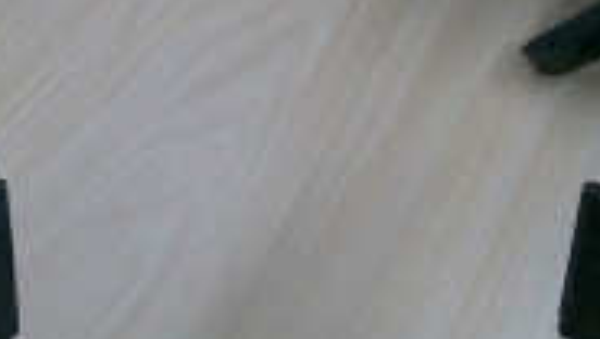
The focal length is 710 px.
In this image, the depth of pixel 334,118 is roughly 272 mm.
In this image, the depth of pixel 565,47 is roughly 277 mm.
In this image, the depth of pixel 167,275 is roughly 230 mm.
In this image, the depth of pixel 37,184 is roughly 240 mm.
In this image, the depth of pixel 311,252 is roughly 242 mm.
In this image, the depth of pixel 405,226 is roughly 252 mm.
